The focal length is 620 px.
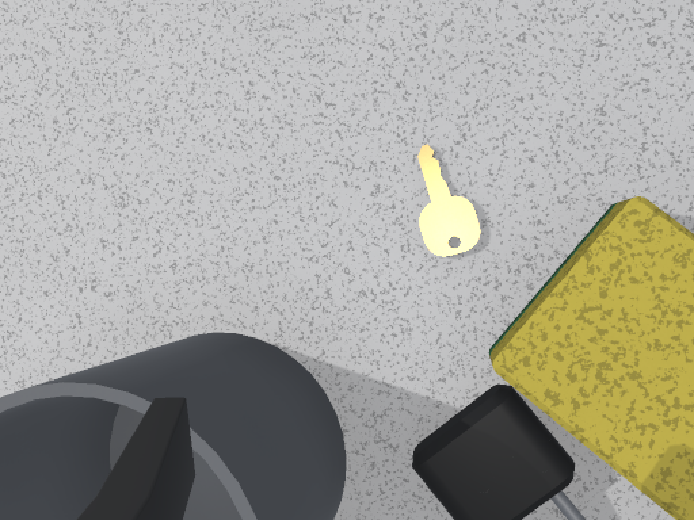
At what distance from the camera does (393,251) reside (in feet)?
0.689

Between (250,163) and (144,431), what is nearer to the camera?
(144,431)

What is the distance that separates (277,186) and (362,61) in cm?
5.1

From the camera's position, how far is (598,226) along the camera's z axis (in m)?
0.189

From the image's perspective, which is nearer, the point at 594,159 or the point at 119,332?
the point at 594,159

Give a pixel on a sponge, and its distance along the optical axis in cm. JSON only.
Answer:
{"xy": [617, 350], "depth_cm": 17.4}

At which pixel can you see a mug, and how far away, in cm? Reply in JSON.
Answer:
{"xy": [232, 427], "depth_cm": 14.4}

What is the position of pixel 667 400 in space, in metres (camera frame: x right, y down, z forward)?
(0.088, 0.039, 0.172)

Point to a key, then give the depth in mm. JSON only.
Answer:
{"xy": [445, 211], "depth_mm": 204}

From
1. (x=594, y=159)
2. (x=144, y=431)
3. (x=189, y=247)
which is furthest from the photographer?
(x=189, y=247)

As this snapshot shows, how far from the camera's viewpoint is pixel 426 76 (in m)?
0.207

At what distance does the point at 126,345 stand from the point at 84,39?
0.371 ft

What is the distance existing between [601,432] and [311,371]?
9.3 centimetres

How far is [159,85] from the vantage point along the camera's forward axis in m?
0.224

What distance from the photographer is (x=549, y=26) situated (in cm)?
20.0

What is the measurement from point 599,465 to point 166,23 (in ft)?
0.690

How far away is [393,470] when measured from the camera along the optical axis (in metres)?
0.211

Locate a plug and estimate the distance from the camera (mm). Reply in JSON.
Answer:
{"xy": [495, 461], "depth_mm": 188}

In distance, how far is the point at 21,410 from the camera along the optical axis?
0.503 feet

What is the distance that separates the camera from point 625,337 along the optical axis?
0.174 m

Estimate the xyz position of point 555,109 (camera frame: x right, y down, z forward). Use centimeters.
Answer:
(6.7, -4.9, 20.0)
